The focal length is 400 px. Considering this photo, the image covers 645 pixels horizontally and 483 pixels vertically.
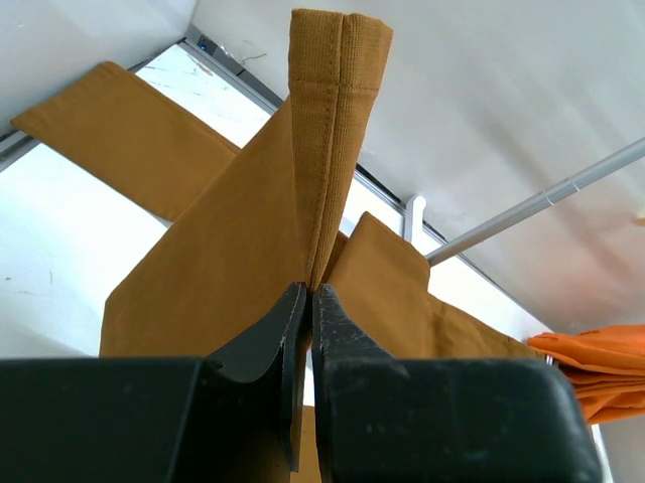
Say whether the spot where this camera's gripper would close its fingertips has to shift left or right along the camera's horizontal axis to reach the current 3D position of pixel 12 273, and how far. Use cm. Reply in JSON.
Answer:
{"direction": "left", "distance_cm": 27.2}

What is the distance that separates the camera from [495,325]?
2.571 feet

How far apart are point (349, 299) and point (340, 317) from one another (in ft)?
1.339

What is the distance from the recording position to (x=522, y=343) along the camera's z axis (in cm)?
77.1

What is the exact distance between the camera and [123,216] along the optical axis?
1.421 feet

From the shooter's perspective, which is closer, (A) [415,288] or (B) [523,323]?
(A) [415,288]

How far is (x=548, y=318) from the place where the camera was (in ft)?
3.194

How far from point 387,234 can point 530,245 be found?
0.407 meters

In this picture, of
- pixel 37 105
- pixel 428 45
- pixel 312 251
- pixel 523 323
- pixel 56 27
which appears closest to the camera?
pixel 312 251

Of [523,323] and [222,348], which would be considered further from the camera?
[523,323]

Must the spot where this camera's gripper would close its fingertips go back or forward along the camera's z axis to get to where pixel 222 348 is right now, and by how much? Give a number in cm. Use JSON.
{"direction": "back", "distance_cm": 6.5}

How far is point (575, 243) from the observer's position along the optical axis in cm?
80.3

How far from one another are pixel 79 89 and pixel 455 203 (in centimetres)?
66.1

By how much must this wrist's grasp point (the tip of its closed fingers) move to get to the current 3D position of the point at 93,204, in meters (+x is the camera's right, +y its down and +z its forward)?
(-0.243, -0.062, 0.270)

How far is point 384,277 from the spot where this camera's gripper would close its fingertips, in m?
0.439

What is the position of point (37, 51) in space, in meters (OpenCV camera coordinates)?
(-0.293, -0.199, 0.398)

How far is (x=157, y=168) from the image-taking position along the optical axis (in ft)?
1.609

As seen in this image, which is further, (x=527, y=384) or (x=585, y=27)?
(x=585, y=27)

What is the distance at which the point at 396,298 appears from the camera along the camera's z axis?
0.577 meters

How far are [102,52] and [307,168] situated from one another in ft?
1.681

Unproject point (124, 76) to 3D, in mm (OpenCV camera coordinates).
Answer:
(-272, -231, 528)

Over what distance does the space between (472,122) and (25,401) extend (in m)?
0.741

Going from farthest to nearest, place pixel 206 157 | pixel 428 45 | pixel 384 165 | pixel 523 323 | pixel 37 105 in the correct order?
pixel 523 323 → pixel 384 165 → pixel 428 45 → pixel 206 157 → pixel 37 105

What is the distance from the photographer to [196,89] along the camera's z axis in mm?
606

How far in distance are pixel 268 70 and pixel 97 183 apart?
38.6 centimetres

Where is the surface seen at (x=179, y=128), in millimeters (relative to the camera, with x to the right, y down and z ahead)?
(-201, -165, 543)

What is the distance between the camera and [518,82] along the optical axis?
2.025 feet
